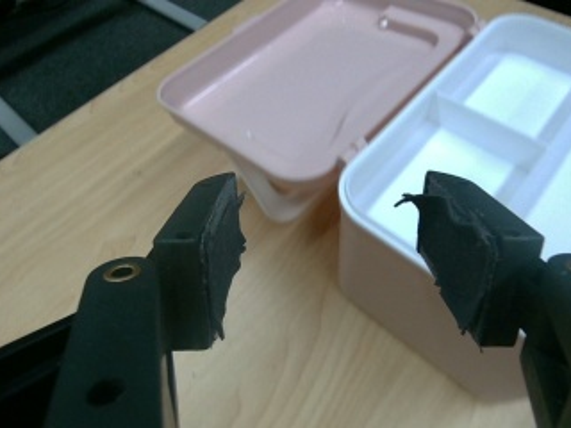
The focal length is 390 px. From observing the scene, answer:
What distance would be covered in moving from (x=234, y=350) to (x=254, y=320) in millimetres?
26

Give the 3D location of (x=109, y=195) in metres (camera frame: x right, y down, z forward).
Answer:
(-0.167, -0.018, 0.378)

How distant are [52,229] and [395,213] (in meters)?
0.310

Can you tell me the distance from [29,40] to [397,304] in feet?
6.370

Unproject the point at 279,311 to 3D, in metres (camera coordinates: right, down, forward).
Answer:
(-0.005, 0.076, 0.303)

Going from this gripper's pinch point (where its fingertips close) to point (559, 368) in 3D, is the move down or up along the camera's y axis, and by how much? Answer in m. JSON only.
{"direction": "down", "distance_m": 0.033}

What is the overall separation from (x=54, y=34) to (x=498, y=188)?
192.2cm

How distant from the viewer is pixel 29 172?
1.316 feet

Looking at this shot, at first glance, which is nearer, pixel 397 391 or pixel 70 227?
pixel 397 391

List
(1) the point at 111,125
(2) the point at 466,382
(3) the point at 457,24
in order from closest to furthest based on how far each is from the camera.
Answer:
(2) the point at 466,382 → (3) the point at 457,24 → (1) the point at 111,125

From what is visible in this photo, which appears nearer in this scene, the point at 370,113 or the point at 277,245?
the point at 370,113

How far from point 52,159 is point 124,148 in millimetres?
73

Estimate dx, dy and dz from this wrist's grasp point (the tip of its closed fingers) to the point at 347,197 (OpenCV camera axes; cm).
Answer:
(2.2, -0.4, 9.5)

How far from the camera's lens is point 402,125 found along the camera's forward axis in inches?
9.13

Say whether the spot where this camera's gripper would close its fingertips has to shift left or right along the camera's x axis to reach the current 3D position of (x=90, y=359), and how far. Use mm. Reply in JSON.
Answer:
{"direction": "left", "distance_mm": 38}

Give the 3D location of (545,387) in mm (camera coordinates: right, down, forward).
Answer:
(47, 31, 67)

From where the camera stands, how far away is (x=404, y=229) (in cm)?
21.5

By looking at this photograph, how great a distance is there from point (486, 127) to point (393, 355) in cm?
17.0

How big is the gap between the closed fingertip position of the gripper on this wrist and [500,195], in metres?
0.165

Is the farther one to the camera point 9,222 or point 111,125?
point 111,125

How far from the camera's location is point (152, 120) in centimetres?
42.8

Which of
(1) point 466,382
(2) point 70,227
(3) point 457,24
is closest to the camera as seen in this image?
(1) point 466,382

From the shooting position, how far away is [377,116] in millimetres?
257

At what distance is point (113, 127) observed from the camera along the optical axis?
1.400ft

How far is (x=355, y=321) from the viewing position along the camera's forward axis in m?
0.294

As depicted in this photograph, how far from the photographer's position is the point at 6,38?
164.2 centimetres

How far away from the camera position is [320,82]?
0.303 m
